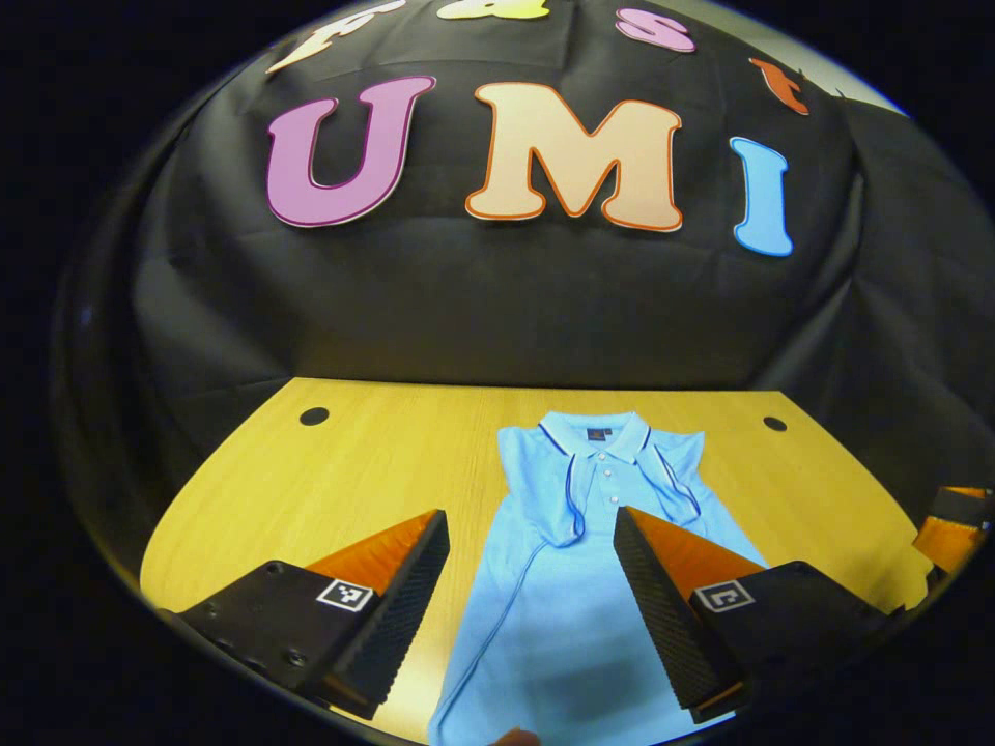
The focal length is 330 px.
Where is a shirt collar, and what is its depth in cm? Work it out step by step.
Position in the image: (562, 423)
Opposite edges: (547, 437), (647, 438)
Size in pixels = √((647 - 547)² + (438 - 437)²) = 100 px
Physical size ≈ 14.2 cm
Distance = focal length × physical size / size in pixels = 330 × 14.2 / 100 = 46.9 cm
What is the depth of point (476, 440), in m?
0.441
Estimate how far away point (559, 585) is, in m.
0.242
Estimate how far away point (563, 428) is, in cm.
45.9
